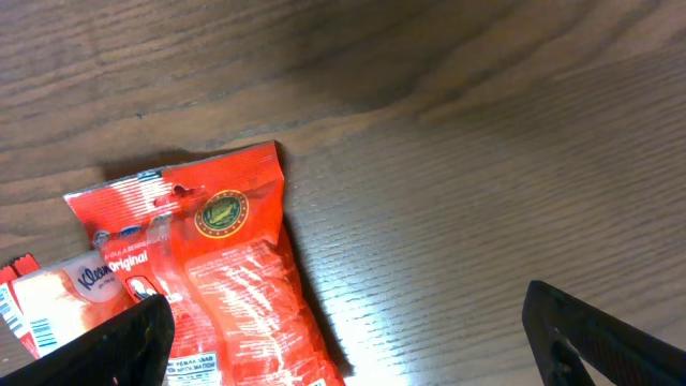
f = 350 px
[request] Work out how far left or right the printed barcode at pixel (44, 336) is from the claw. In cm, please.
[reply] Left: 13.8 centimetres
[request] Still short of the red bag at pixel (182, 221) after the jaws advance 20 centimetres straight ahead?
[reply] No
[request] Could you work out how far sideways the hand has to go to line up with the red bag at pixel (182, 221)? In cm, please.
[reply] Left: 8.3 centimetres
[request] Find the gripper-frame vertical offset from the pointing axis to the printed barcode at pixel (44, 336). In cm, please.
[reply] Down: 5.7 centimetres
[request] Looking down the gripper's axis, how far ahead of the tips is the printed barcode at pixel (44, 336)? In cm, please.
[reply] 4.5 centimetres
